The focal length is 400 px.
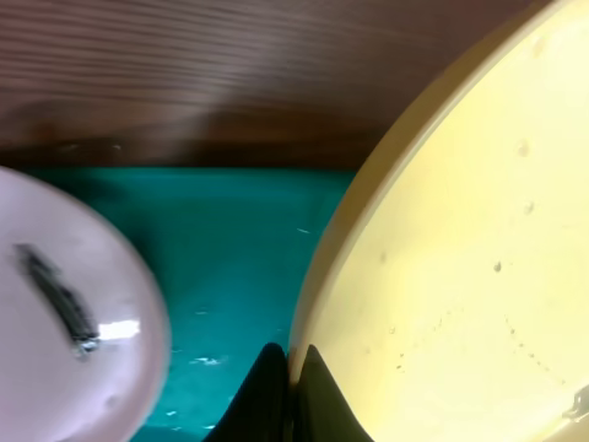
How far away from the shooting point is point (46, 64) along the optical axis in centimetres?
18.7

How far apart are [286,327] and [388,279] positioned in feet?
0.535

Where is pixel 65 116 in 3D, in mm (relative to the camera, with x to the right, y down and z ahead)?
(-113, -52, 194)

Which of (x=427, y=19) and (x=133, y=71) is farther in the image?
(x=427, y=19)

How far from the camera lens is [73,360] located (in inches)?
8.27

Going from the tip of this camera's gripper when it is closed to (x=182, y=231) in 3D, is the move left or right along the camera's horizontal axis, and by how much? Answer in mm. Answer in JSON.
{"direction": "left", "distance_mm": 60}

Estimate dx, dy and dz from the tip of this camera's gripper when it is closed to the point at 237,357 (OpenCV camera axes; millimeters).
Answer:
(-34, 52, 154)

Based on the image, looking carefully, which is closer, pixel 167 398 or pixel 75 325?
pixel 75 325

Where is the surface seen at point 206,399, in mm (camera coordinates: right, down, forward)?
(-55, 112, 248)

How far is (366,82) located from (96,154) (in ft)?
0.517

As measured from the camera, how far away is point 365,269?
10.1 cm

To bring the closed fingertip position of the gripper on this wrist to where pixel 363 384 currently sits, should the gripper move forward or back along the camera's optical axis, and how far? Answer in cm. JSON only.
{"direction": "forward", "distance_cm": 2.0}

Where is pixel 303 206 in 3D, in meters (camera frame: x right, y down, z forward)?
(0.005, -0.008, 0.241)

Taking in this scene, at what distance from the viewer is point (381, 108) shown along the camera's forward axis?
9.72 inches

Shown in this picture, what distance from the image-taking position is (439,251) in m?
0.103

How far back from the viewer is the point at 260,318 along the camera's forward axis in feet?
0.813

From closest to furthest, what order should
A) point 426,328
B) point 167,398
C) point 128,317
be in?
point 426,328
point 128,317
point 167,398

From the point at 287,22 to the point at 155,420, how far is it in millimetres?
245

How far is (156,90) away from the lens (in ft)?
0.671

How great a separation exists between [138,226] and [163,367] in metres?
0.079

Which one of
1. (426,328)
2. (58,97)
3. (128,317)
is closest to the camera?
(426,328)

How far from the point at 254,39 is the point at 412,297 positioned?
168 mm

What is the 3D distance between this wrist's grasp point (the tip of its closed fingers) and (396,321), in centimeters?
3.4

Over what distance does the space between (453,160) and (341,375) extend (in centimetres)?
6.5

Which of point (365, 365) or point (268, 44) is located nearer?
point (365, 365)

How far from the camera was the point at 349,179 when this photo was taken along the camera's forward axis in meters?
0.247

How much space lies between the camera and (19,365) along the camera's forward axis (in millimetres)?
203
